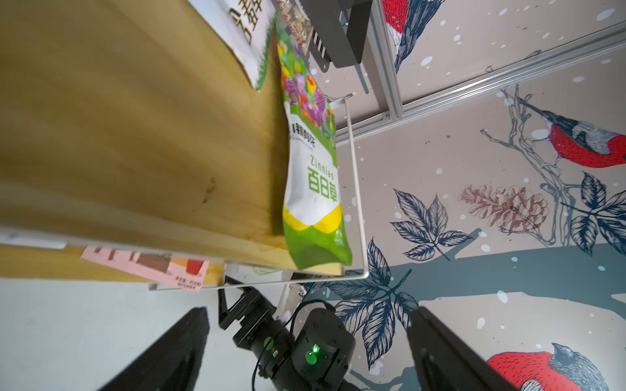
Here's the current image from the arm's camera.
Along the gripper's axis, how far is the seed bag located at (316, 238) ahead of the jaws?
About 6.9 centimetres, forward only.
